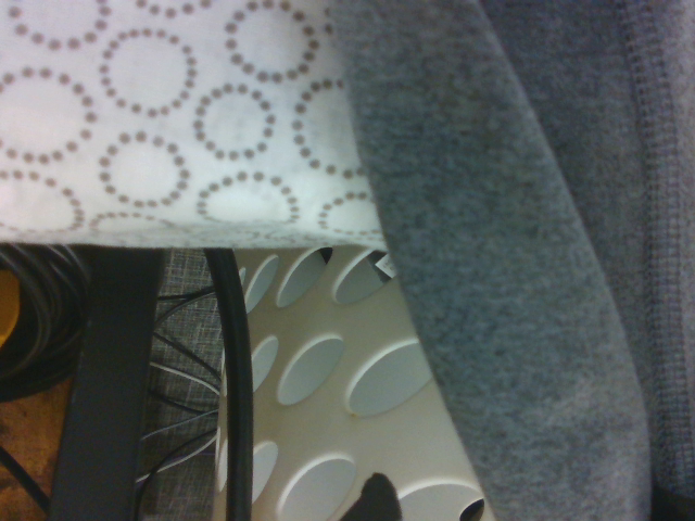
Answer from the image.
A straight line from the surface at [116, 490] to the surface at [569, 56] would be 6 inches long.
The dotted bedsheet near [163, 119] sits 4 inches from the camera.
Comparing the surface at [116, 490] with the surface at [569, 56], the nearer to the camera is the surface at [569, 56].
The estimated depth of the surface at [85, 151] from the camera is 4 inches.
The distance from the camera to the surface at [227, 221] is 5 inches.
